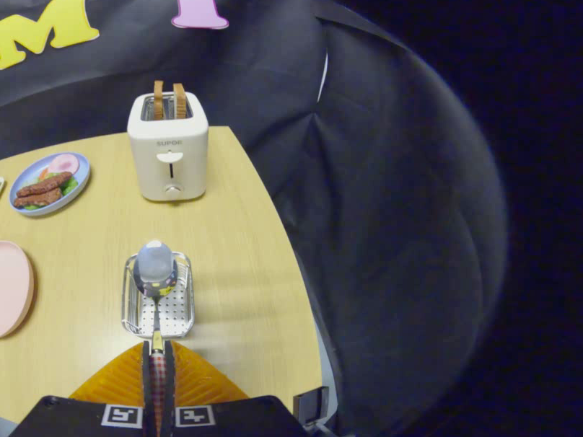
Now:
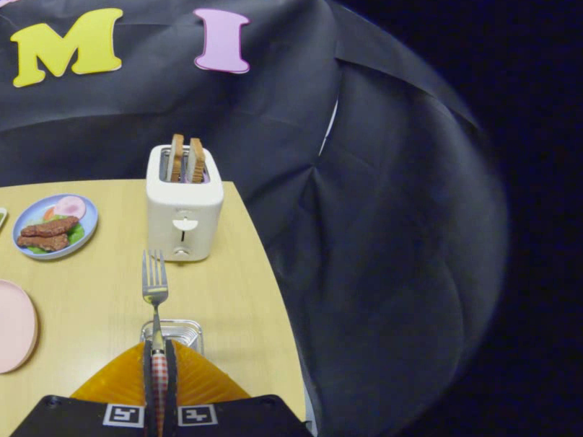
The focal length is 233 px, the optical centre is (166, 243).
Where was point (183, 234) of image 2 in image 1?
[171, 169]
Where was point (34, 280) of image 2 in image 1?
[31, 237]
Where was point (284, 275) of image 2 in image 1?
[295, 224]
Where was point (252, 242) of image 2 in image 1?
[252, 182]
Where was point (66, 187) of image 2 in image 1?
[58, 149]
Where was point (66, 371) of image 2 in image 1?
[63, 328]
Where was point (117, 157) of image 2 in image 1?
[106, 115]
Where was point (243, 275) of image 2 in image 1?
[244, 214]
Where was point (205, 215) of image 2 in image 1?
[190, 147]
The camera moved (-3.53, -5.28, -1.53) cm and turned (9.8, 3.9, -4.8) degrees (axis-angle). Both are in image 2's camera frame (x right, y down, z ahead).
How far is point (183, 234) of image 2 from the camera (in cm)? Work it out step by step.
Same point in image 1: (171, 169)
Lens distortion: too large to triangulate
Depth by eye ≈ 38.1 cm
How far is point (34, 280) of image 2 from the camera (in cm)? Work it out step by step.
Same point in image 1: (31, 237)
Lens distortion: too large to triangulate
Depth by eye ≈ 40.1 cm
